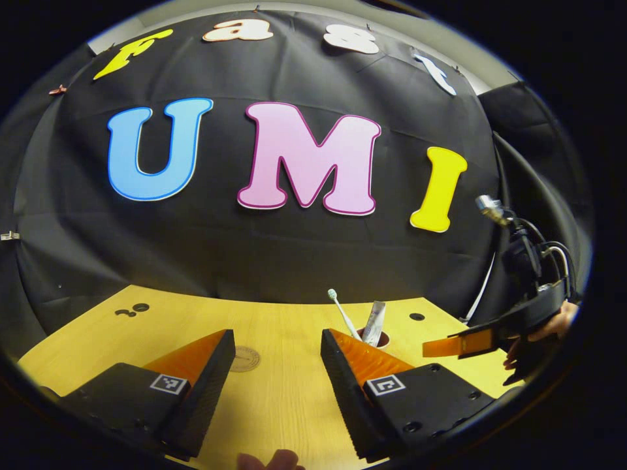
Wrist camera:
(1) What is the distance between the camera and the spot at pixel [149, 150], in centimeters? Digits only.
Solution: 36.9
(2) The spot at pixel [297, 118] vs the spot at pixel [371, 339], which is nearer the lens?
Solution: spot at pixel [371, 339]
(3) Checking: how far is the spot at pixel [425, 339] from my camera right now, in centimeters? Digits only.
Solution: 44.4
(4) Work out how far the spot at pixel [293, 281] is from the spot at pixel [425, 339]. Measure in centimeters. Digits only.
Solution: 43.5
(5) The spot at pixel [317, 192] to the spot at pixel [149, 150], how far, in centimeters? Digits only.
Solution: 46.0
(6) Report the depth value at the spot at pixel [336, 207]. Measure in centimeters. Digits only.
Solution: 53.9
